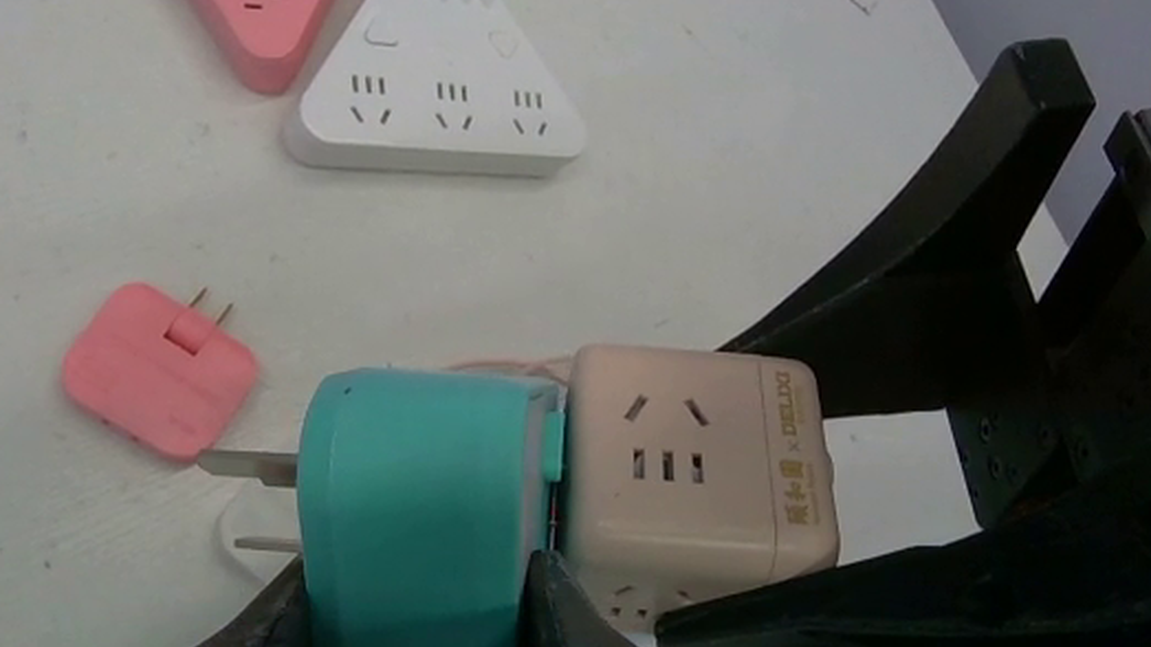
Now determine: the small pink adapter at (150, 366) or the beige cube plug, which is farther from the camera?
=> the small pink adapter
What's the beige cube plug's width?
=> approx. 57 millimeters
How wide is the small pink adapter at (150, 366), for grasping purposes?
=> approx. 64 millimeters
